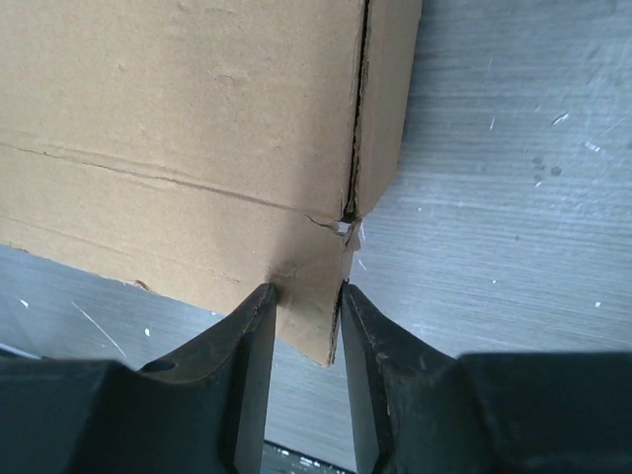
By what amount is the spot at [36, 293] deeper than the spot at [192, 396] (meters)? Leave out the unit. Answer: 0.369
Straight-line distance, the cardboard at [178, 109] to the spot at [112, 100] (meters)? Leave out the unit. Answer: 0.033
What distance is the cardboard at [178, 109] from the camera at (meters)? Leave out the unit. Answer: 0.135
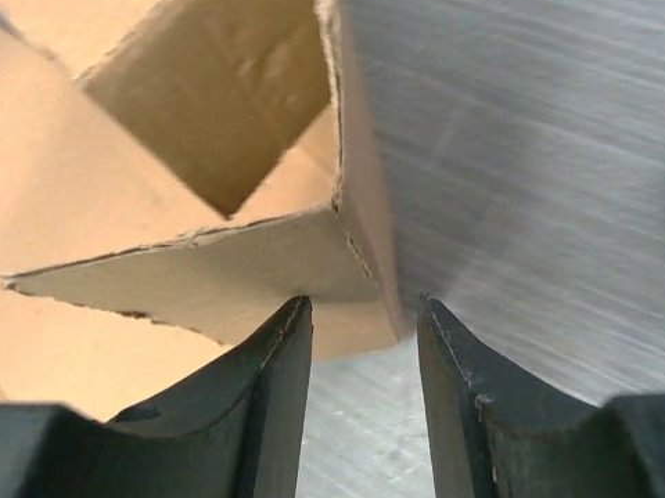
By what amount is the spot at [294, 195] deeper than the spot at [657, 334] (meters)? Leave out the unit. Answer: 0.065
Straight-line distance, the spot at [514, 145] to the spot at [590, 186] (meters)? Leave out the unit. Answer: 0.039
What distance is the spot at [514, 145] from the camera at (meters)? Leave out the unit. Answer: 0.253
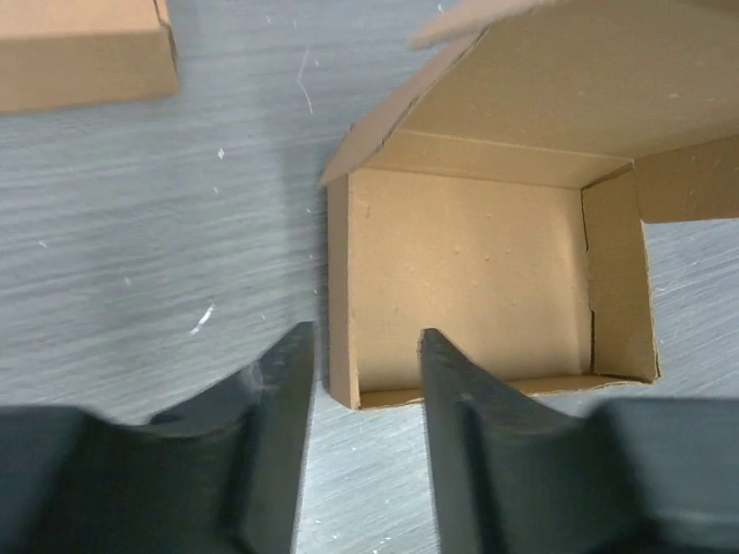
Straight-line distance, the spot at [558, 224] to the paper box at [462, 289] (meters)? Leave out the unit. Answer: 0.122
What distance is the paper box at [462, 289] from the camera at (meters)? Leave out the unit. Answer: 0.383
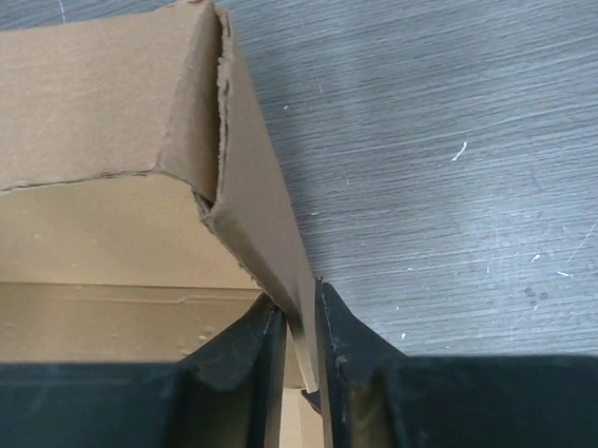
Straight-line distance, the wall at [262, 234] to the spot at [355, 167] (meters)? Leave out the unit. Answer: 0.142
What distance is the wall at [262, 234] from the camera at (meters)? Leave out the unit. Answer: 0.110
